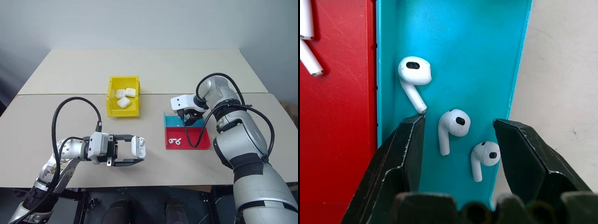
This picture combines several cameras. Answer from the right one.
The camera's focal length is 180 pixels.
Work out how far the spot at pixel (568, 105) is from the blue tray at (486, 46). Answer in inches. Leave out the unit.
2.7

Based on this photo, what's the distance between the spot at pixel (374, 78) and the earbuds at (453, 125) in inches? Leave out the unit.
1.8

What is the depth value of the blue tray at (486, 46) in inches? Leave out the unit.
4.0

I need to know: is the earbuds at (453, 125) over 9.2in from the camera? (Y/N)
N.

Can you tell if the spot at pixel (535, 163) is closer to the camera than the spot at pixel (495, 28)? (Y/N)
Y.

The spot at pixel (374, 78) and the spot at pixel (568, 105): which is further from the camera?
spot at pixel (568, 105)

